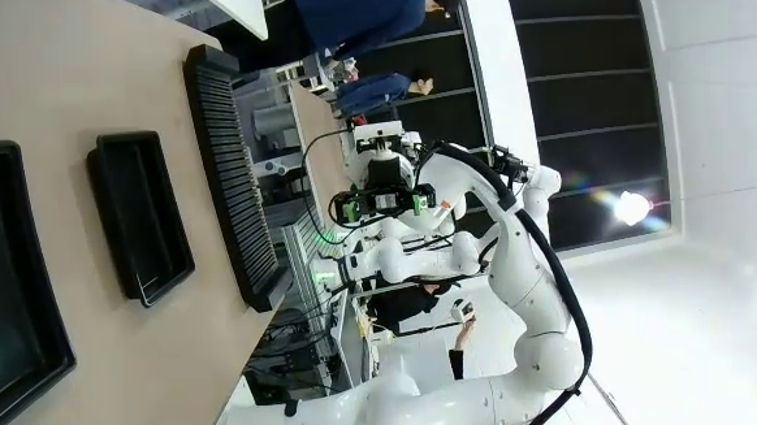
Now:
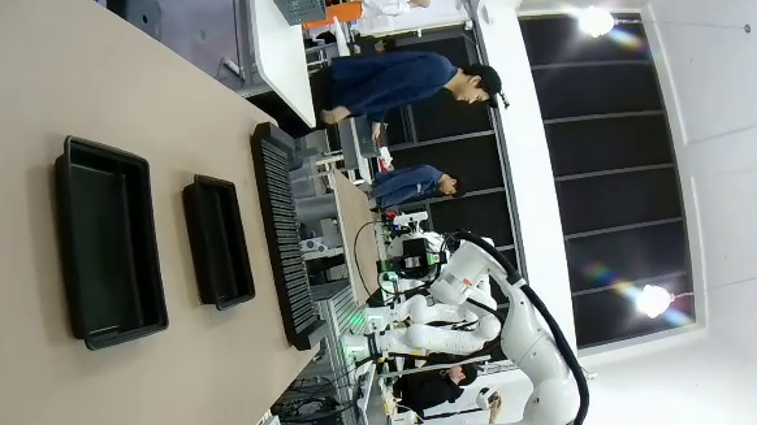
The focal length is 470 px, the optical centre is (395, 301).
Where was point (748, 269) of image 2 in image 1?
[728, 180]
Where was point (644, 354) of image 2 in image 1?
[620, 259]
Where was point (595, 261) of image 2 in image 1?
[569, 164]
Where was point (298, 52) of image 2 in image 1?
out of view
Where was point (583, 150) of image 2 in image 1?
[556, 51]
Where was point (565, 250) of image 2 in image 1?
[538, 152]
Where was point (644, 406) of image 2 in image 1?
[622, 314]
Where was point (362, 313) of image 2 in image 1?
[330, 231]
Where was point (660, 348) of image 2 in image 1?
[636, 254]
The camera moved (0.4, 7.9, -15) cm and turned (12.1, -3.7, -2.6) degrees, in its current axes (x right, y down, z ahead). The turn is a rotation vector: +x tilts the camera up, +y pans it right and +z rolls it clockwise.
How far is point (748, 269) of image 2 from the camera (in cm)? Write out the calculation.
In image 1: (728, 180)
Lens distortion: too large to triangulate
Estimated depth ~ 434.2 cm
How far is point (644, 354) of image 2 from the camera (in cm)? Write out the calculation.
In image 1: (620, 259)
Lens distortion: too large to triangulate
Estimated depth ~ 531.7 cm
